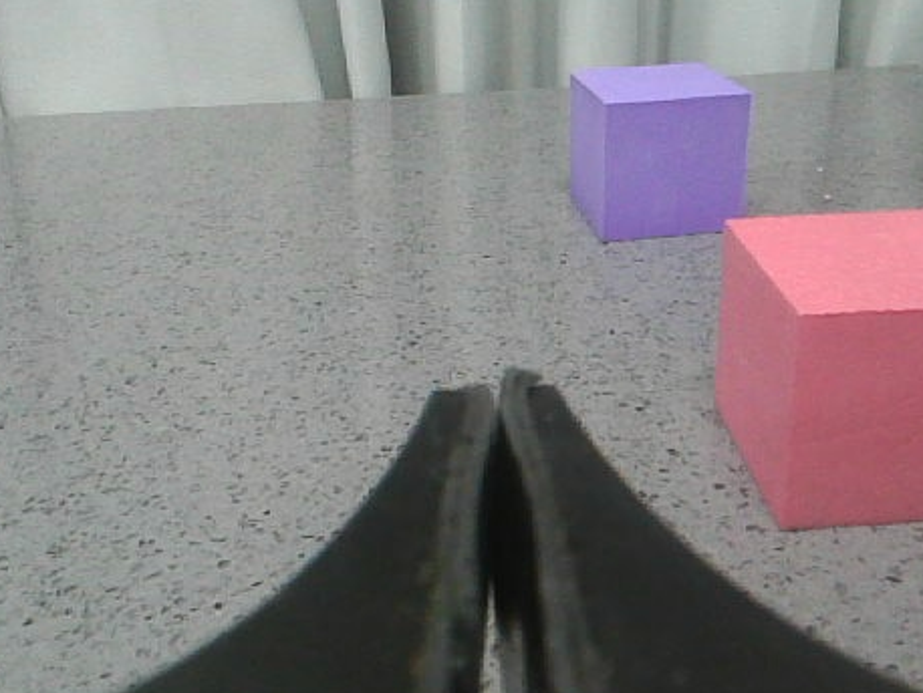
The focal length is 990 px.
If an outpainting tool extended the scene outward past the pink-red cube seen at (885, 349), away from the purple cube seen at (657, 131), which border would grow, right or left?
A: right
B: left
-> A
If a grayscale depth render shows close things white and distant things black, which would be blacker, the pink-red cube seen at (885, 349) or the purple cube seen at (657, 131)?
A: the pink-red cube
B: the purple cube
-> B
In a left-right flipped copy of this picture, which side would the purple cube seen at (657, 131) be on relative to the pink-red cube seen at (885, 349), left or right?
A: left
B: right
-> B
